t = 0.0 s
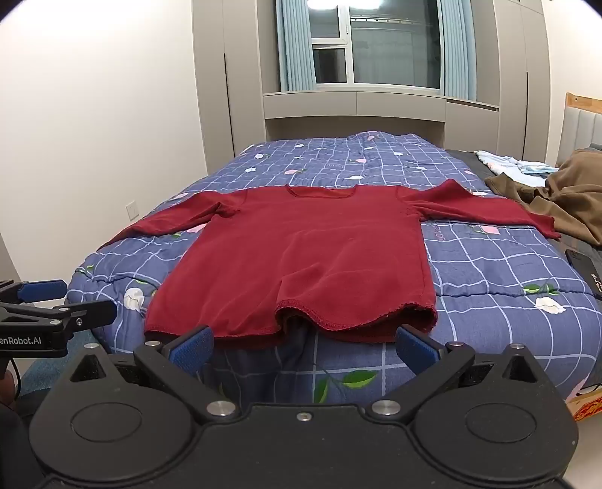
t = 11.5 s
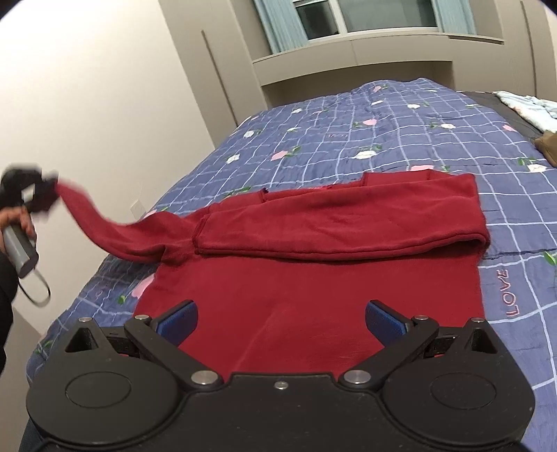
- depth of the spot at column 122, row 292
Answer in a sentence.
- The spot at column 122, row 292 sits about 37.3 centimetres away.
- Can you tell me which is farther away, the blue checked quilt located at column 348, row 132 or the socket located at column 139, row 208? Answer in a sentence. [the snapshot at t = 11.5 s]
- The socket is the farther one.
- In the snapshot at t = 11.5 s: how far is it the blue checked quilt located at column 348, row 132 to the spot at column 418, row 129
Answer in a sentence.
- I get 19.9 centimetres.
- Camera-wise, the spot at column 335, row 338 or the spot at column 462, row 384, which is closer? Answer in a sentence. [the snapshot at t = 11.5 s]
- I'd say the spot at column 462, row 384.
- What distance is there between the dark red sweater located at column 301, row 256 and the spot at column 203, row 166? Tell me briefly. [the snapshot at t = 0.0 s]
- Best guess: 208.9 centimetres.
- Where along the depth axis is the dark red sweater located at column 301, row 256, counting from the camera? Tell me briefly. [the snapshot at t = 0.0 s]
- Somewhere near 41.3 centimetres.
